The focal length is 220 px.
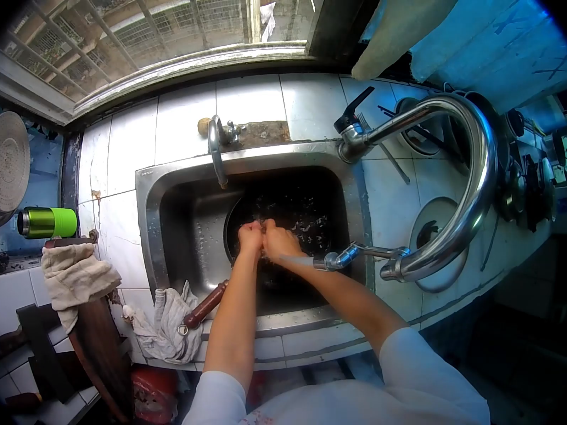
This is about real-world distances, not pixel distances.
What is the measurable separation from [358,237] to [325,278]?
0.128 m

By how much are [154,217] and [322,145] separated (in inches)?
15.73

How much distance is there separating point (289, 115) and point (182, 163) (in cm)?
25.3

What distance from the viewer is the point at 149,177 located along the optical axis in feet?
1.348

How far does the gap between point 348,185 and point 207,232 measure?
431 mm

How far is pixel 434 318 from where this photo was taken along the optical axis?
463mm

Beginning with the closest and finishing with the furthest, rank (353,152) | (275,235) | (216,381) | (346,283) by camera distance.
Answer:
(216,381) → (346,283) → (353,152) → (275,235)

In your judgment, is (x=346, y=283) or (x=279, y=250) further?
(x=279, y=250)

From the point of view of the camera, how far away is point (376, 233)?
45.2 cm

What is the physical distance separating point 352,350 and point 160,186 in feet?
1.959

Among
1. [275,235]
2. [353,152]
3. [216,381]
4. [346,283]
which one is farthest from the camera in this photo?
[275,235]

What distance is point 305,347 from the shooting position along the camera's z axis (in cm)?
43.6

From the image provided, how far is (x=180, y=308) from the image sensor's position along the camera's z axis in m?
0.406

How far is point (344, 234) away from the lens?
0.477 meters

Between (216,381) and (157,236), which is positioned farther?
(157,236)

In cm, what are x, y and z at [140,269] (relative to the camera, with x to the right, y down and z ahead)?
(-32.5, 12.8, 40.7)

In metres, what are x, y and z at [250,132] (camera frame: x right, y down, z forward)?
(-0.069, -0.167, 0.433)

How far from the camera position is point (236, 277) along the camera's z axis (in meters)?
0.402

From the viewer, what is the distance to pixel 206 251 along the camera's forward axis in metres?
0.632

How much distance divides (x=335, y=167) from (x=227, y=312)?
0.360 m

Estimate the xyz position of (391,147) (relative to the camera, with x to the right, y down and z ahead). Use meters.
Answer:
(0.256, -0.157, 0.457)

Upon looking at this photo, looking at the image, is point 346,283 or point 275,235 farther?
point 275,235

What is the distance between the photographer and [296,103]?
1.483 ft
